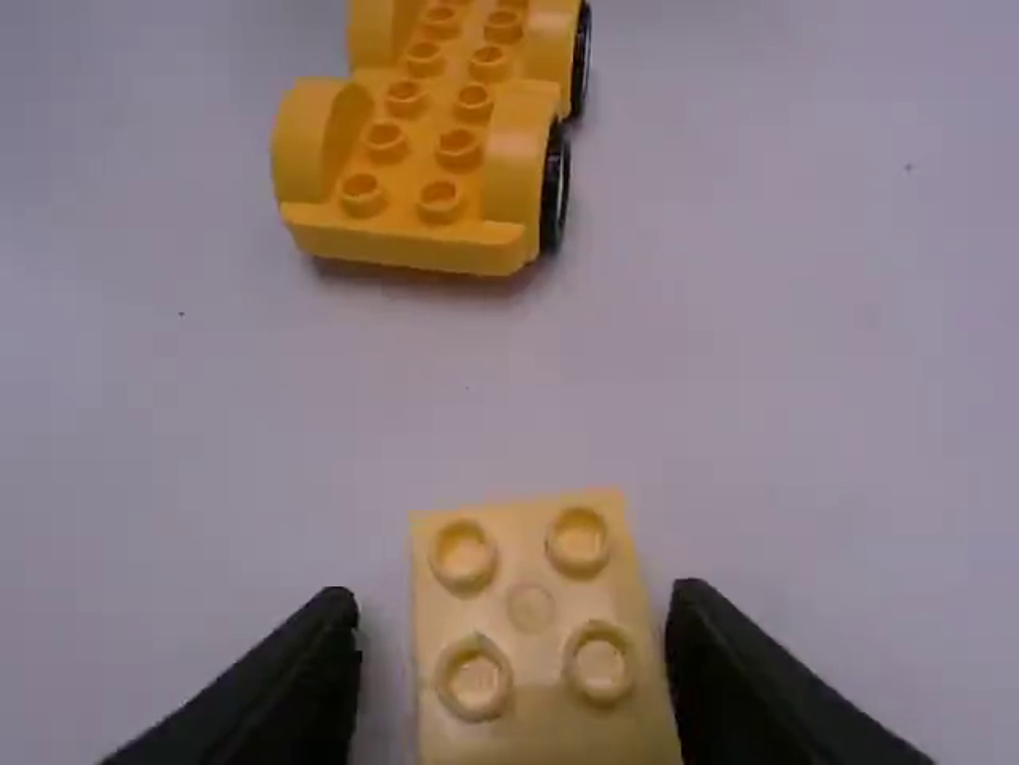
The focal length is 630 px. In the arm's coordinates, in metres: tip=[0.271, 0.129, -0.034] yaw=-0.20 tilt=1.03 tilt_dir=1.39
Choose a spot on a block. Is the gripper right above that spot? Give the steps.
Block: pixel (534, 639)
Where the gripper would land: (516, 619)
Offset right in the picture ≈ 0.003 m
Offset up in the picture ≈ -0.005 m
Picture right, in the arm's axes = (cos(yaw), sin(yaw)) = (cos(-0.20), sin(-0.20)) = (0.980, -0.199)
Picture up, in the arm's axes = (-sin(yaw), cos(yaw)) = (0.199, 0.980)
Move = offset right · picture right + offset up · picture up = 0.003 · (0.980, -0.199) + (-0.005) · (0.199, 0.980) = (0.002, -0.005) m
Target = tip + move = (0.271, 0.129) + (0.002, -0.005) = (0.273, 0.124) m
Length of the move = √(0.002² + (-0.005)²) = 0.005 m
Lined up (within 0.02 m)? 0.005 < 0.02, so yes
